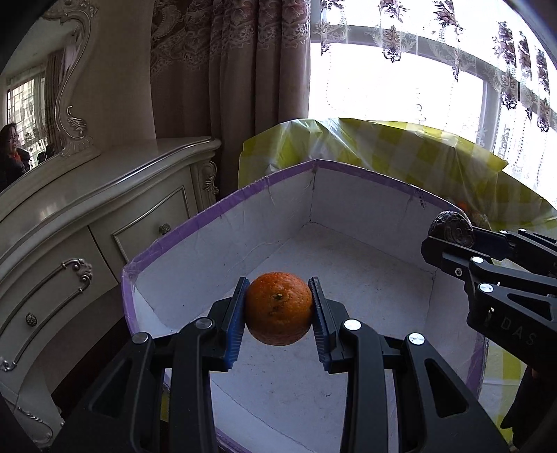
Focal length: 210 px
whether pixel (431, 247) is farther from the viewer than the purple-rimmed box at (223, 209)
No
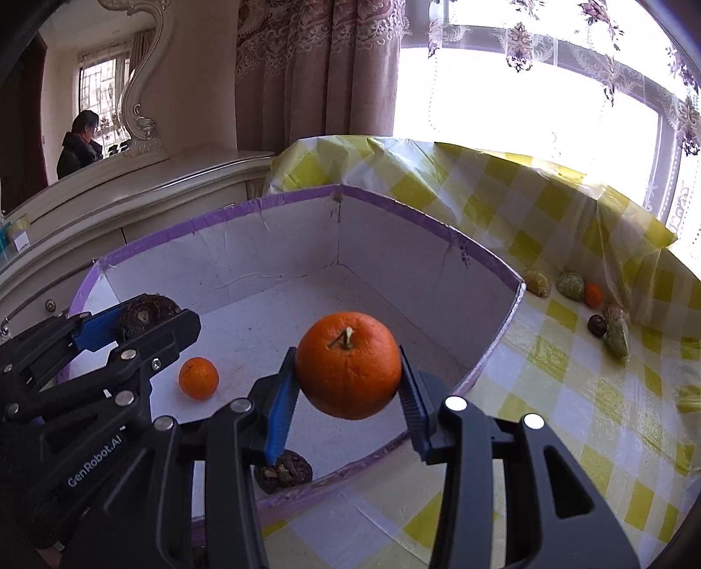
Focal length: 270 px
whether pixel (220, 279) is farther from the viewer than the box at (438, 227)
Yes
